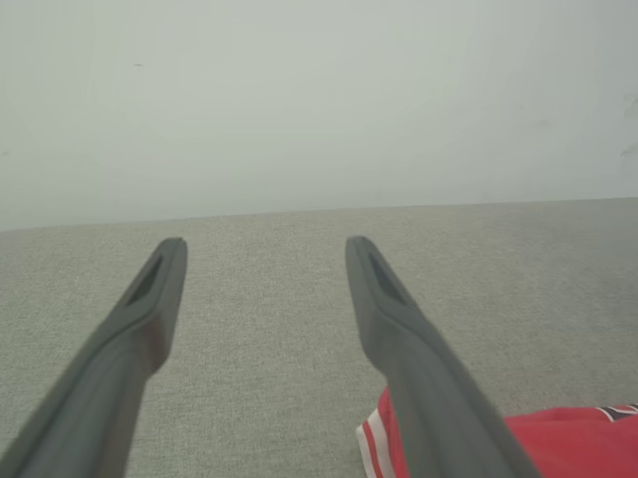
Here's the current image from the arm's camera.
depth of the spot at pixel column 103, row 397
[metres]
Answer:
0.062
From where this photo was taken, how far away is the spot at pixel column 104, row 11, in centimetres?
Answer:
48.2
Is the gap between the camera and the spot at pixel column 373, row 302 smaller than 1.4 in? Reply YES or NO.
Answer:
NO
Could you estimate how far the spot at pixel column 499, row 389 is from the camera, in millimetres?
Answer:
277
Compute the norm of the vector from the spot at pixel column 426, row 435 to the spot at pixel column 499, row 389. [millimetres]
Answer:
244
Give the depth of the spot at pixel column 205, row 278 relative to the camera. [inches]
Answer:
14.2
